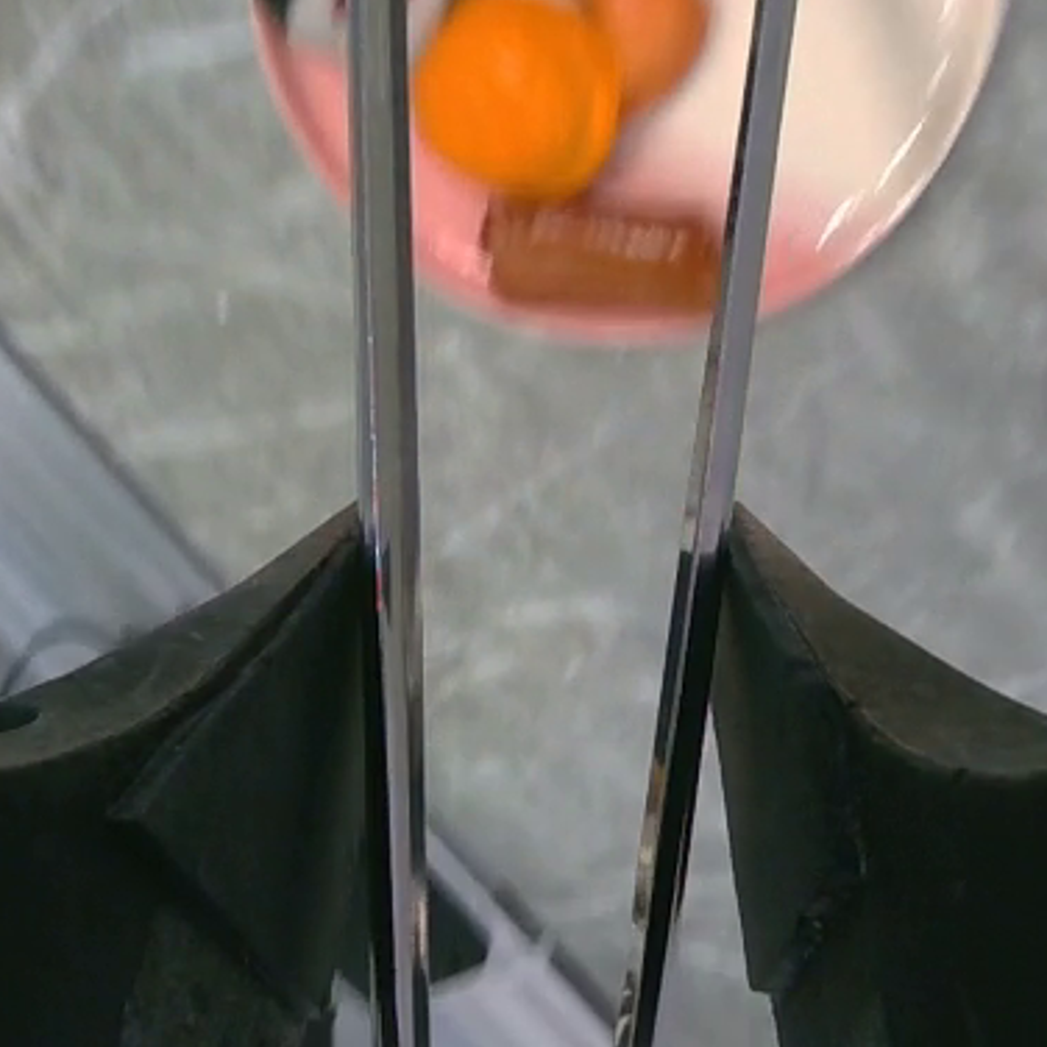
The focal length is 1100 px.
The span of the brown sausage at 555,252 along its longest direction is 68 mm.
A grasp on the orange round at 519,76 requires a jaw opening of about 56 mm.
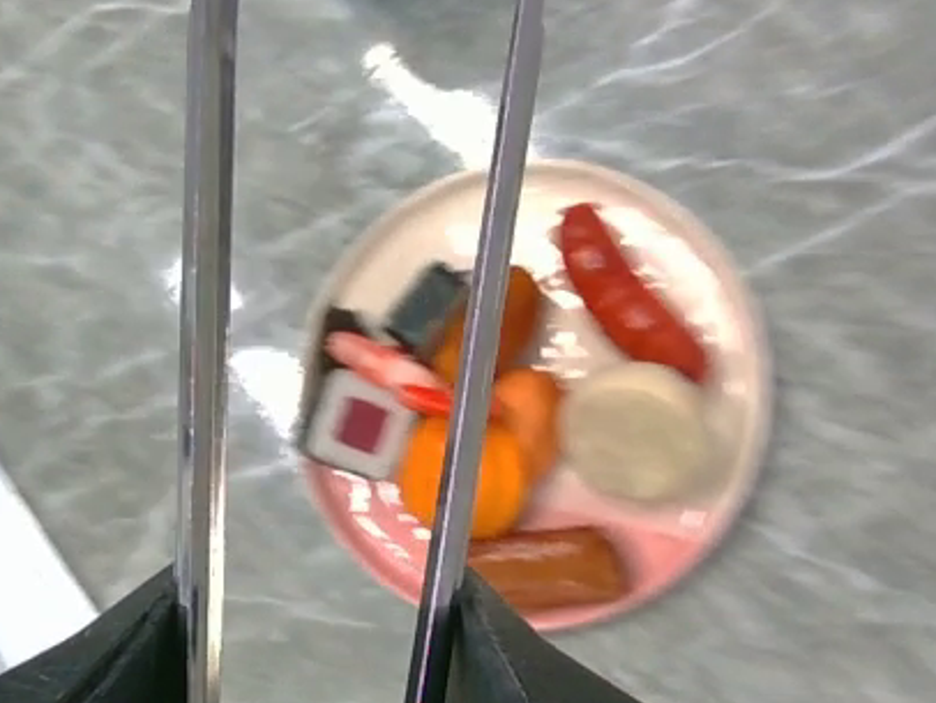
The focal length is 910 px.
The span of the food at 639,323 along its longest direction is 79 mm.
A grasp on the food at 639,323 requires a jaw opening of about 24 mm.
